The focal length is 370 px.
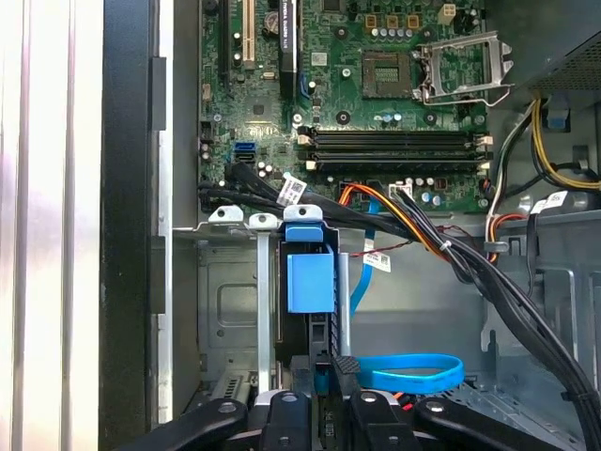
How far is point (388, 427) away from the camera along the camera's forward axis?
9.4cm

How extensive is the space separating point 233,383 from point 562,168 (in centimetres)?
33.9

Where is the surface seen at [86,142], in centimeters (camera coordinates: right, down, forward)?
(-18.5, -7.7, 32.2)

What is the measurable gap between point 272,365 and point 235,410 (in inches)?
2.62

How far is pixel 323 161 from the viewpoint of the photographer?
0.940 ft

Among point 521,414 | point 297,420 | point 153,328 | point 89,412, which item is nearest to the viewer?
point 297,420

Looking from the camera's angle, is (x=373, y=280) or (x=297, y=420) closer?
(x=297, y=420)

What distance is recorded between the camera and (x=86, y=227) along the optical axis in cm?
31.8

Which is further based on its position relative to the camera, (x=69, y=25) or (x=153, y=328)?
(x=69, y=25)

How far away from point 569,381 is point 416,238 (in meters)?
0.12

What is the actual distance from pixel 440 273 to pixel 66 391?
337 millimetres

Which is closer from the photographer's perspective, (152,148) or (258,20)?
(152,148)

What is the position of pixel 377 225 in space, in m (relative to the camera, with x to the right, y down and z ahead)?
(0.055, -0.004, 0.259)

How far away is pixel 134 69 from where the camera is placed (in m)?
0.15

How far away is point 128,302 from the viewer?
0.15 metres

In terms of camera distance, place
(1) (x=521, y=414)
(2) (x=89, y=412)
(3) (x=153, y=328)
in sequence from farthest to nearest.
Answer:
(2) (x=89, y=412) > (1) (x=521, y=414) > (3) (x=153, y=328)

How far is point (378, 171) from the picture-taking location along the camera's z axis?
0.991 feet

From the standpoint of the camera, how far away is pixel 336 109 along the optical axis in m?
0.31

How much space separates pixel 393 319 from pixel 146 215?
0.24m

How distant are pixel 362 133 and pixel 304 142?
0.05 metres

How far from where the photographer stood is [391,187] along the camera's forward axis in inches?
11.47

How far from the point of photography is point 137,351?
14.5 centimetres

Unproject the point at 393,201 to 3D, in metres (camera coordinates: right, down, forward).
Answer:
(0.067, -0.021, 0.264)
